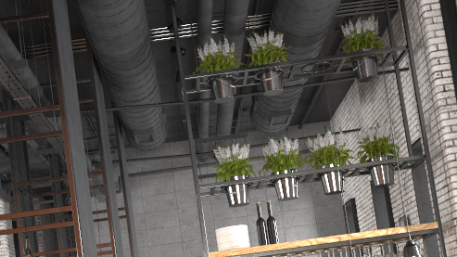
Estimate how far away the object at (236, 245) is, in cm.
835.8
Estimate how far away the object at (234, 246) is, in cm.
835.5
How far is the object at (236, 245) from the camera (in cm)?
835.6
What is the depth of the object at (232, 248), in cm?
835.2
